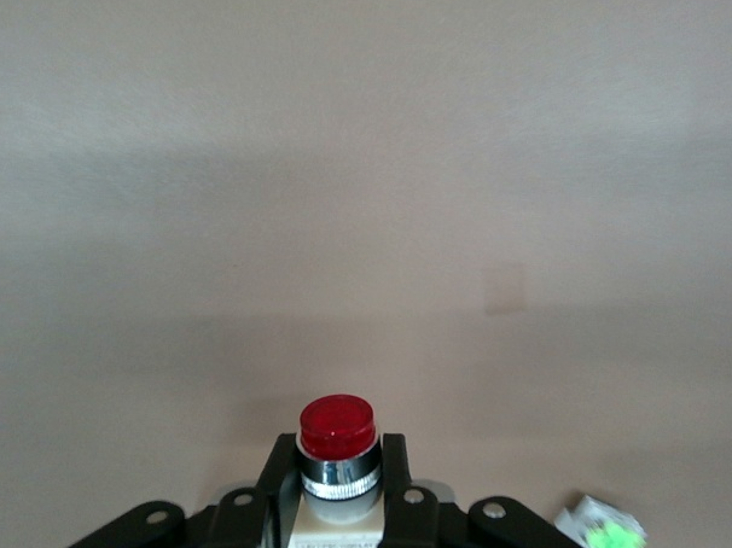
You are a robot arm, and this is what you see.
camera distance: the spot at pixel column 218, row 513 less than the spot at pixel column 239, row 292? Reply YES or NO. YES
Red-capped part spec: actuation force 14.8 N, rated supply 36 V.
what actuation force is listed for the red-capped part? 14.8 N
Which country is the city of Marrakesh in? Marrakesh is in Morocco.
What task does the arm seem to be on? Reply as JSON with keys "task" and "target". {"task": "apparently gripping or lining up with an object between the fingers", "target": "red-capped part with a metal collar"}
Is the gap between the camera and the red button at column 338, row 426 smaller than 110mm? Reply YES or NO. NO
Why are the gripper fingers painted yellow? They aren't yellow, the gripper fingers are black.
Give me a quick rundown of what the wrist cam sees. Two black gripper fingers come in from the bottom edge, on either side of a round red cap with a shiny metal collar on a pale base. A small white and bright green item sits near the bottom right corner. The rest is a plain greyish-beige surface with soft reflections and a faint square mark.
